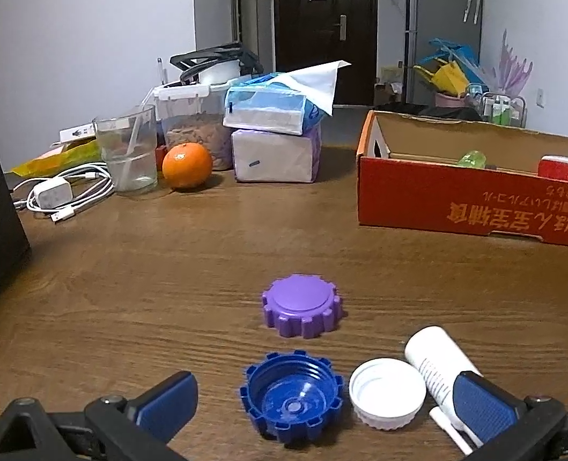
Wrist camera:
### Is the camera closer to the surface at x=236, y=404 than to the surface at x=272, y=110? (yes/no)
Yes.

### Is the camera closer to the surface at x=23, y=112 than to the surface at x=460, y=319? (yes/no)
No.

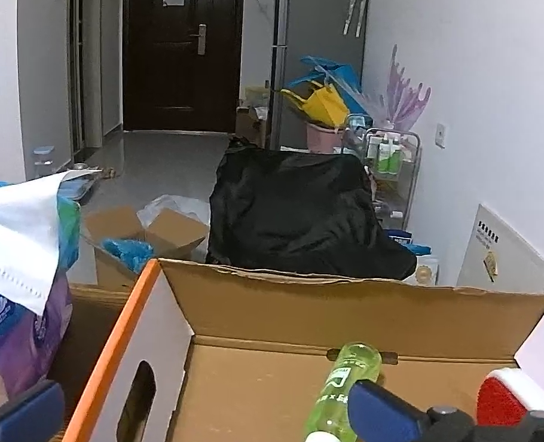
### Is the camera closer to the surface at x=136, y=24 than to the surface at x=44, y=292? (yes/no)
No.

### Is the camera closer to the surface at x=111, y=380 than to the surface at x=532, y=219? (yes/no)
Yes.

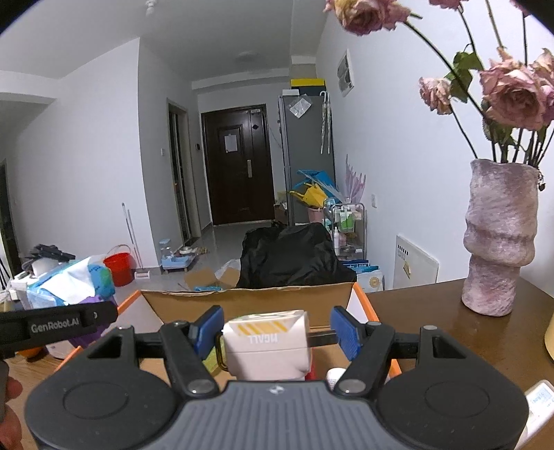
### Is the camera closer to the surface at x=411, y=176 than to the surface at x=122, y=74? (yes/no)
Yes.

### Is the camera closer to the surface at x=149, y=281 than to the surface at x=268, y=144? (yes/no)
Yes.

